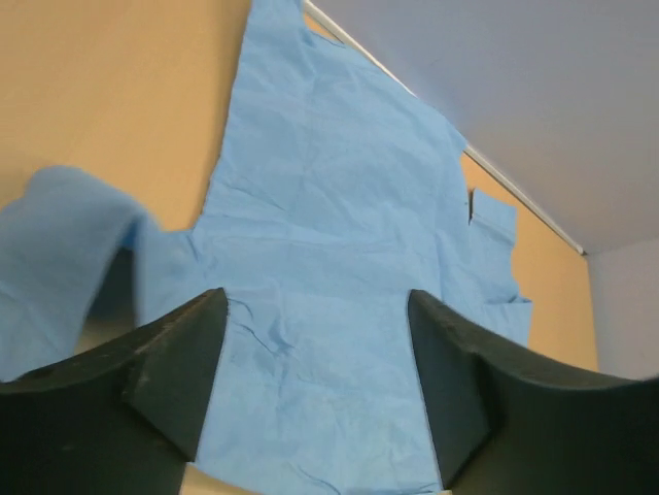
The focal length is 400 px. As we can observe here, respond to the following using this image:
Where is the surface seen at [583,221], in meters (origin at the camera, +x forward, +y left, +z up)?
(0.901, -0.566, 0.072)

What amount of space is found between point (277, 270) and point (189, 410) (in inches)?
12.30

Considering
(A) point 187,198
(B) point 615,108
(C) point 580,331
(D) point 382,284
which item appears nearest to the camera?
(A) point 187,198

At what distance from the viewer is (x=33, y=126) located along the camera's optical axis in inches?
12.61

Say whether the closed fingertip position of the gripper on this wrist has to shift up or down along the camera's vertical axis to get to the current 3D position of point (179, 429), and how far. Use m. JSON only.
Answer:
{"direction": "down", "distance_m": 0.030}

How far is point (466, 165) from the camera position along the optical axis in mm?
726

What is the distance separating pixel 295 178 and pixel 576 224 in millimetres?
749

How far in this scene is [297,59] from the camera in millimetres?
520

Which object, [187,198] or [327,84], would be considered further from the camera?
[327,84]

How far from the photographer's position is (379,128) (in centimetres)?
58.5

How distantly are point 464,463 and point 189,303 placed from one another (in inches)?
3.45

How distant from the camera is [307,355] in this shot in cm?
42.1

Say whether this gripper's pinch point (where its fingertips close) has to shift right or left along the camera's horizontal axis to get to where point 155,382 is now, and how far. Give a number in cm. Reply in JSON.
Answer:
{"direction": "left", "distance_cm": 3.5}

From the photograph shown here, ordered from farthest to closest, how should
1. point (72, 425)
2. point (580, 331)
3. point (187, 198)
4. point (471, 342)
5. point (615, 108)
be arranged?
point (580, 331) > point (615, 108) > point (187, 198) > point (471, 342) > point (72, 425)

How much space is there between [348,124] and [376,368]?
320mm

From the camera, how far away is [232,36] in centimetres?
46.6

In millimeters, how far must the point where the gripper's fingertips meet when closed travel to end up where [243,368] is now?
256

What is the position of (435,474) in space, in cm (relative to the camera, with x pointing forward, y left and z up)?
(47.9, -12.3, -26.5)

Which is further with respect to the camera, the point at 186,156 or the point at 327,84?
the point at 327,84

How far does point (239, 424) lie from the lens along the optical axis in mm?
361

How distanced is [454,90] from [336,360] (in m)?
0.50

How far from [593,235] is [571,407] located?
1.06 meters

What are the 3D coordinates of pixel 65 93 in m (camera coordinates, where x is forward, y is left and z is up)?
(0.341, 0.229, 0.137)

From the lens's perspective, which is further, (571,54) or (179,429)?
(571,54)

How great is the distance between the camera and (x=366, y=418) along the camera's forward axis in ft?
1.46

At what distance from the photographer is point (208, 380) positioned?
0.13 m

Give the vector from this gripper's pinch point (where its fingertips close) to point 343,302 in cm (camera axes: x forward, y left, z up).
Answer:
(31.6, -1.9, -4.1)
